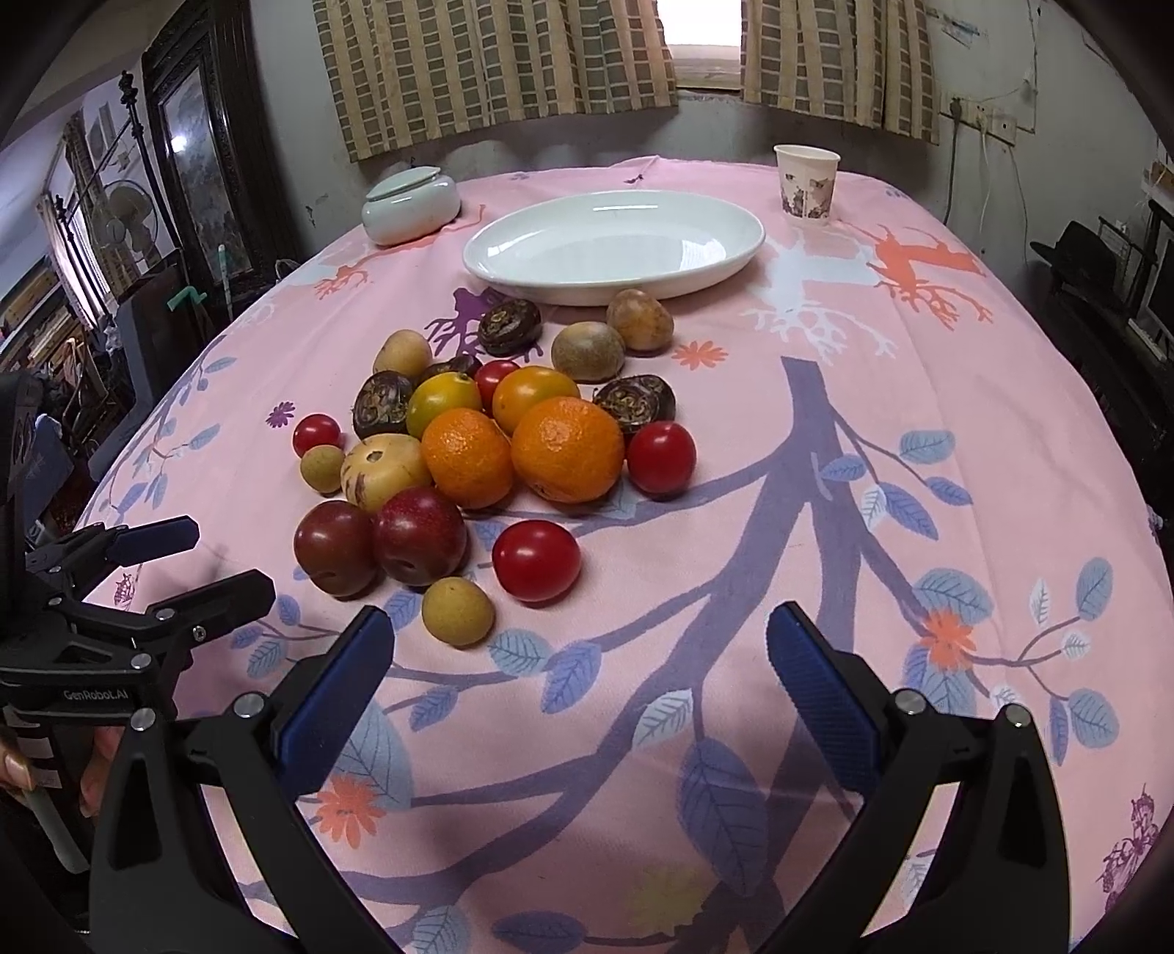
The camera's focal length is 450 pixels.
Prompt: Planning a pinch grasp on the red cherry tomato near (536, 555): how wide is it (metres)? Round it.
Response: The red cherry tomato near (536, 555): about 0.03m.

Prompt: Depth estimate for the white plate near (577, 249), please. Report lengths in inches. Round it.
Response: Looks like 15in.

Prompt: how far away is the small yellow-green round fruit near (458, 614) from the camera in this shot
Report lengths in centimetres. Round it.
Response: Approximately 15cm.

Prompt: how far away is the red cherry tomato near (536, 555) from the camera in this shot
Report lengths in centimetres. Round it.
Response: About 16cm from the camera.

